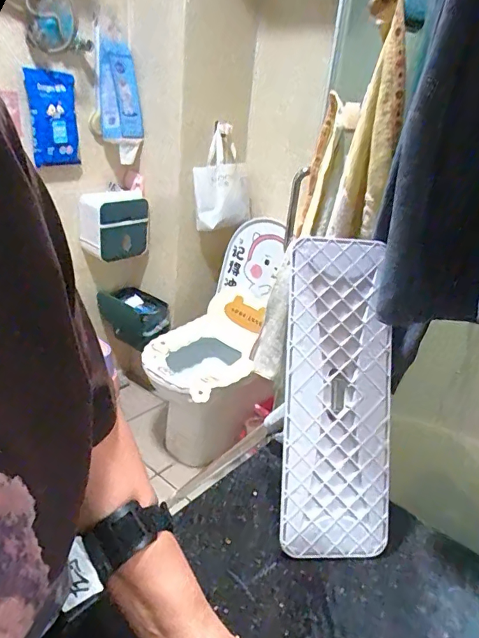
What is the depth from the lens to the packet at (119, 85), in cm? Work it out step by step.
Opposite edges: (100, 28), (112, 142)
Actual size parallel to the image plane ≈ 38.5 cm
Size in the image = √((112 − 100)² + (142 − 28)²) = 115 px
Focal length ≈ 470 px
Depth = focal length × actual size / size in the image = 470 × 38.5 / 115 = 157.3 cm
